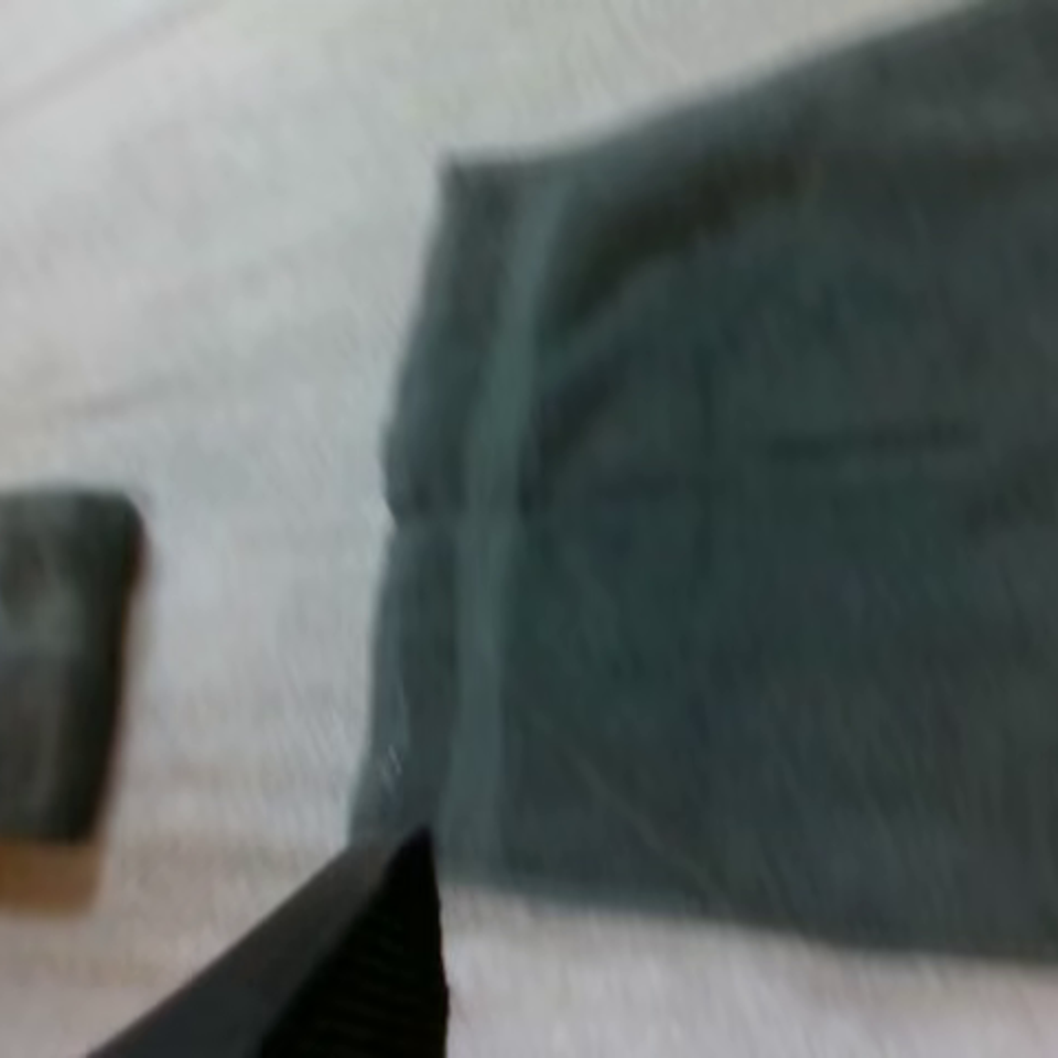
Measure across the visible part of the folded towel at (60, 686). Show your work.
Physical span ≈ 14.7 cm
Edges: (60, 492), (60, 838)
Span in the image = 838 - 492 = 346 px
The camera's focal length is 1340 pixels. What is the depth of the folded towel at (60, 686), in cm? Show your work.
Distance from the camera = focal length · physical span / span in the image = 1340 · 14.7 / 346 = 56.9 cm
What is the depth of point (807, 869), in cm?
38.8
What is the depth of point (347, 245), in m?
0.569
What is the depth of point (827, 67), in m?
0.456
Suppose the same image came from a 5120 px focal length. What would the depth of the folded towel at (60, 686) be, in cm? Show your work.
Distance from the camera = focal length · physical span / span in the image = 5120 · 14.7 / 346 = 217.5 cm
